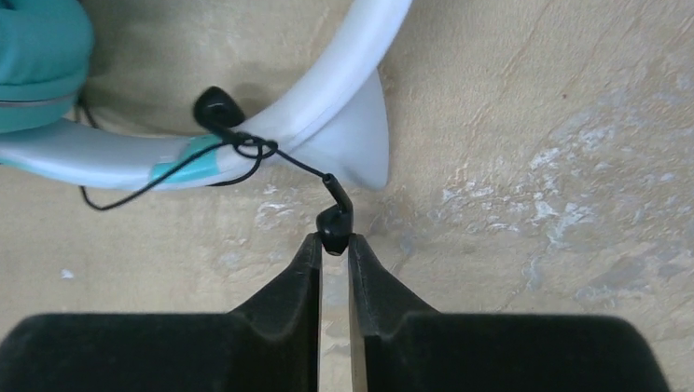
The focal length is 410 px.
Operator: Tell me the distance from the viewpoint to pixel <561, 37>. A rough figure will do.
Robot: 14 centimetres
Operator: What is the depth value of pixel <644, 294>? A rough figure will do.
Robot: 17 centimetres
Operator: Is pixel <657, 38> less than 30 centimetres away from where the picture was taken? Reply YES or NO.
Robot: YES
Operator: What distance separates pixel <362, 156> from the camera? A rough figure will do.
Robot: 14 centimetres
